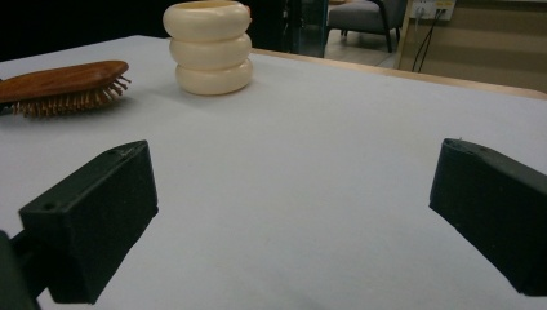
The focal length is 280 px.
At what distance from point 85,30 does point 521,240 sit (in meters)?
1.470

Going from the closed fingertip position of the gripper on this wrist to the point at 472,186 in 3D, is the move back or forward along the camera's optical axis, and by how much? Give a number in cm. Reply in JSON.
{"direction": "back", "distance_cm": 3.5}

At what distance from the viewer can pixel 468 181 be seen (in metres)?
0.078

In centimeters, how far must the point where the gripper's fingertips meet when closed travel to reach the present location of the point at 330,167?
12.2

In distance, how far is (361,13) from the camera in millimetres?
2812

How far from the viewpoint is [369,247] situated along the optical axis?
0.163 m

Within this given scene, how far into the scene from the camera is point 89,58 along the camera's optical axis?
1.702 ft

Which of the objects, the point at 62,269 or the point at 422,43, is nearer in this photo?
the point at 62,269

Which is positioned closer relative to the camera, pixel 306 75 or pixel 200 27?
pixel 200 27

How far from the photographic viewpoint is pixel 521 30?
1.140 m

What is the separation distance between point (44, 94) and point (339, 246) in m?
0.330

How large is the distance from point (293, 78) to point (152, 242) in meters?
0.307

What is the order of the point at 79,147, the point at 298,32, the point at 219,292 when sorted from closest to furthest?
the point at 219,292 → the point at 79,147 → the point at 298,32

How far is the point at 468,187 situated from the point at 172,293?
139mm

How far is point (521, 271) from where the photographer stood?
0.216 feet

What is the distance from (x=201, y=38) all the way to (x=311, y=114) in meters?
0.150

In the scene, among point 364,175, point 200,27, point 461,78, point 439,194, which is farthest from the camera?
point 461,78

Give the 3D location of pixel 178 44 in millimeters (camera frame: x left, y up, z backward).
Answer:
(111, 129, -328)

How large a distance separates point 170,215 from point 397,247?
0.144 m

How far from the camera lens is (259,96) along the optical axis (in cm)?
35.5

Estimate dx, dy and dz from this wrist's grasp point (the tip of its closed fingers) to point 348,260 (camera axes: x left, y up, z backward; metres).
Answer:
(-0.034, -0.052, -0.044)

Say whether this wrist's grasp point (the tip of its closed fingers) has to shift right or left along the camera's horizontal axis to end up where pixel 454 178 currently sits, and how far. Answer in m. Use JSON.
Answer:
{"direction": "right", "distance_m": 0.045}

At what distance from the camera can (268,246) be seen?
166 mm

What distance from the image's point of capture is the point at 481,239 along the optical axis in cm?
7.6

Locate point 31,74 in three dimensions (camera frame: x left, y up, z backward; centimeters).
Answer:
(27.2, 9.1, -31.4)

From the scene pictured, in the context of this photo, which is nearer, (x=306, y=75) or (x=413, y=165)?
(x=413, y=165)

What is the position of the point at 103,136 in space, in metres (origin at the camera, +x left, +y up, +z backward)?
(0.169, 0.018, -0.278)
